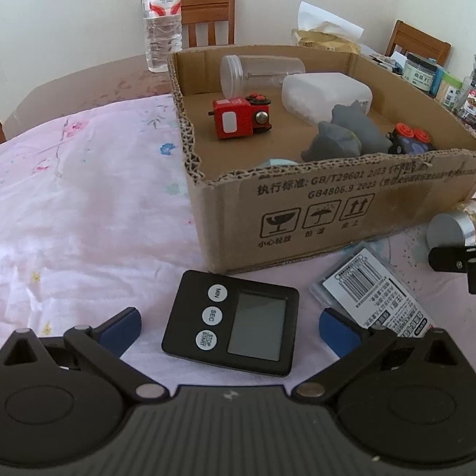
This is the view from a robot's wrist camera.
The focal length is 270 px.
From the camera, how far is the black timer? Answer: The black timer sits about 14.0 centimeters away.
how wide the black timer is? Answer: 6.8 centimeters, roughly.
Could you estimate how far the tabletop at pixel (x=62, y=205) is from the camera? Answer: Depth: 19.6 centimeters.
